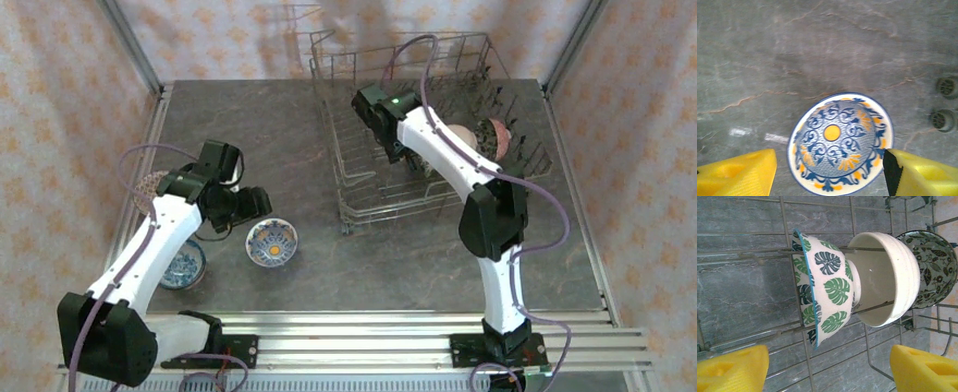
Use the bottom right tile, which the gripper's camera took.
(1) How far in front of the tool tip does the dark floral bowl located at [933, 267] sit along the gripper's axis, ignoring sideways offset?
[1] 18 cm
[2] 10 cm
Solution: 1
(2) What is the full left/right, up/down, forward/back move of the jaws toward the white leaf-printed bowl located at [826, 288]?
[1] left: 0 cm; down: 2 cm; forward: 4 cm
[2] left: 0 cm; up: 2 cm; forward: 4 cm
Solution: 2
(3) If the gripper were to line up with the dark floral bowl located at [933, 267], would it shift left or right?
[1] right
[2] left
Solution: 1
